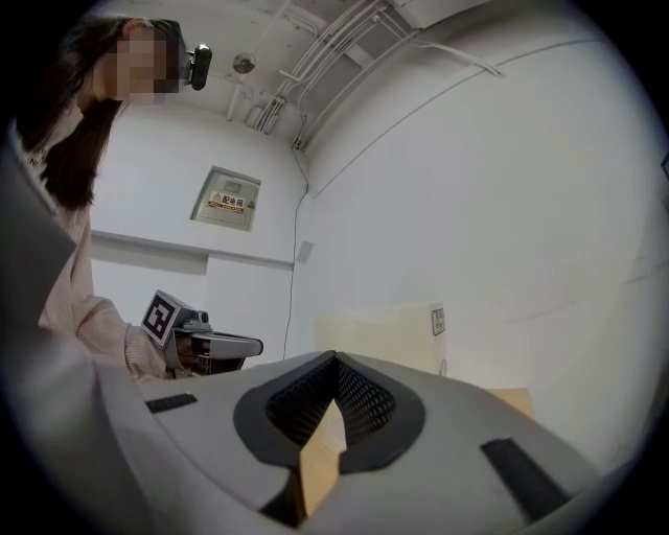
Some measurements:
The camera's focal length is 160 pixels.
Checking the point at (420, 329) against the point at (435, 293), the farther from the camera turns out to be the point at (435, 293).
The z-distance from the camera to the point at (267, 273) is forty-four inches.
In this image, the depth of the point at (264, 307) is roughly forty-one inches.
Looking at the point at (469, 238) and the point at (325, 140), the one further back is the point at (325, 140).
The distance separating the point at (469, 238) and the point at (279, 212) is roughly fifty-two inches.
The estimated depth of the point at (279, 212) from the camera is fifty inches.
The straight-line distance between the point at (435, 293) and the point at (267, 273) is forty-two inches.
